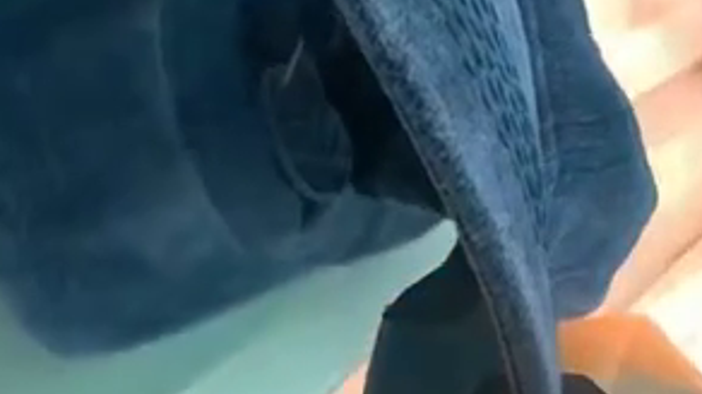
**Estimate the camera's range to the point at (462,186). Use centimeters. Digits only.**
9.0

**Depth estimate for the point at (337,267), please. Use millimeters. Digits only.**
373

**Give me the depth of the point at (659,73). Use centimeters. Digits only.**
57.1

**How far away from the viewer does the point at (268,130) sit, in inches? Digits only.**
11.1

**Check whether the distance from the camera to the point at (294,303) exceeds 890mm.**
No.

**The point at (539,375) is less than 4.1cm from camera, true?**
No.

